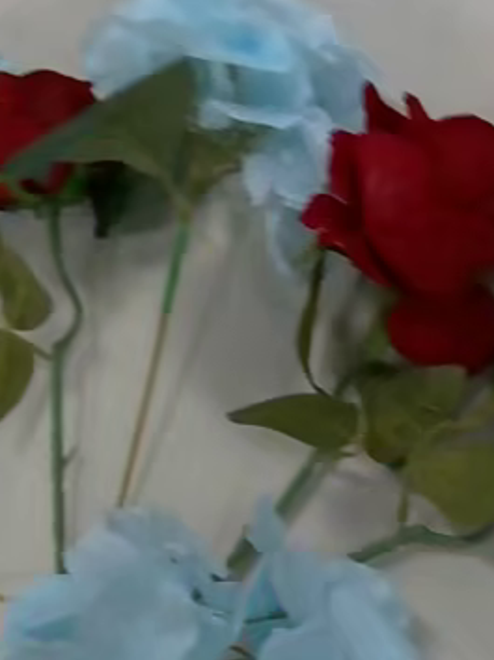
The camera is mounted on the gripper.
[INFO] the spot at pixel (x=327, y=209)-the spot at pixel (x=284, y=319) closer to camera: The spot at pixel (x=327, y=209)
[INFO] lens-to-spot at pixel (x=377, y=452) distance: 289 millimetres
[INFO] depth difference (the spot at pixel (x=243, y=399) farther than the spot at pixel (x=463, y=439)): 82 millimetres
